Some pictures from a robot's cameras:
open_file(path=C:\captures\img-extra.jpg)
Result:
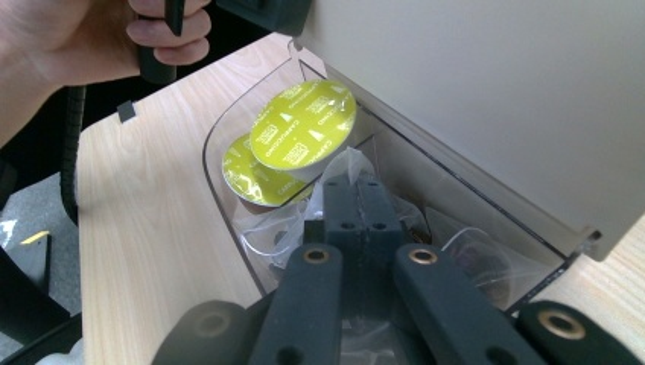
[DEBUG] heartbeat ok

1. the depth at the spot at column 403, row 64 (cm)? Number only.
11.1
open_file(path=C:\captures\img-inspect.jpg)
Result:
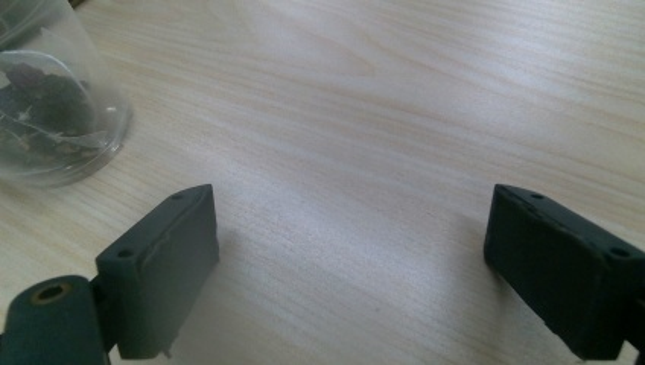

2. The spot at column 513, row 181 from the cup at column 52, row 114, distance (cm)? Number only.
16.5
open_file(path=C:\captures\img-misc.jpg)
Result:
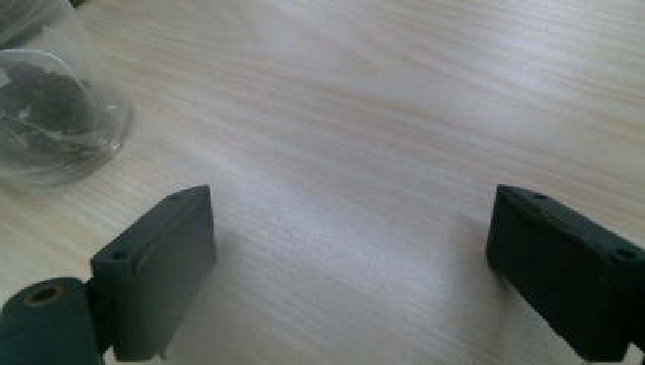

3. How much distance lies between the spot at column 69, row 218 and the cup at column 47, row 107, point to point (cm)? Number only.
3.9
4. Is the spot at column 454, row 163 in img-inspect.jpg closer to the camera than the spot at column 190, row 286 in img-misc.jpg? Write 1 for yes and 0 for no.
0
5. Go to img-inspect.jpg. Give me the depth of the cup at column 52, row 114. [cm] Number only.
11.2
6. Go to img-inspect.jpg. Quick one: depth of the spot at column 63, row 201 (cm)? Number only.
12.2
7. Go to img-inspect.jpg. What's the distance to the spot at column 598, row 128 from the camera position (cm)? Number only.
13.3
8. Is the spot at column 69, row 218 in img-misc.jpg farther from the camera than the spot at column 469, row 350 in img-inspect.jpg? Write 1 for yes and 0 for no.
1
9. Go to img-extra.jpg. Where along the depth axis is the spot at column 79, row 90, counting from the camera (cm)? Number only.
25.7
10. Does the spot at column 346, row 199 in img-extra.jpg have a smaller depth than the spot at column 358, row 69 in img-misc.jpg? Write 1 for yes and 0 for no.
1
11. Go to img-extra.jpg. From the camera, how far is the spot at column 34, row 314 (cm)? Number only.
40.5
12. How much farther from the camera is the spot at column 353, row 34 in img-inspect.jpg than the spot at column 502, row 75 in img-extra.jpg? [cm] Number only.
7.9
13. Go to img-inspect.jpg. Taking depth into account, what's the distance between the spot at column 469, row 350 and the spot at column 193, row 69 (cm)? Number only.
15.4
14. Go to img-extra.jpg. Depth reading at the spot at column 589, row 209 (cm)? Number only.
7.6
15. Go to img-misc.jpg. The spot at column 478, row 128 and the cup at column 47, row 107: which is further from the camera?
spot at column 478, row 128
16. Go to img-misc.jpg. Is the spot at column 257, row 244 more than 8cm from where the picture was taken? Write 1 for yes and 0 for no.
1
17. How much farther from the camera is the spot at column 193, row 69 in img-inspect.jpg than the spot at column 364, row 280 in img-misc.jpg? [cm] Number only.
4.5
